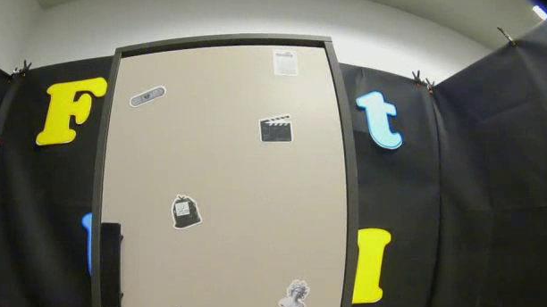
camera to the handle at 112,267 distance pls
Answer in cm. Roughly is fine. That's 30 cm.
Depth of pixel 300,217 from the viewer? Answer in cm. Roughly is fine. Around 35 cm.
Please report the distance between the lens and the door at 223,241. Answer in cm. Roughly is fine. Looks like 34 cm.
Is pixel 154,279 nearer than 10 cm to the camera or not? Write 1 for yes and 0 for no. 0
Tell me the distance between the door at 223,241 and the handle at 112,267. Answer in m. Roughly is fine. My estimate is 0.15 m.
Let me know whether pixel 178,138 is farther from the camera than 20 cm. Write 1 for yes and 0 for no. 1
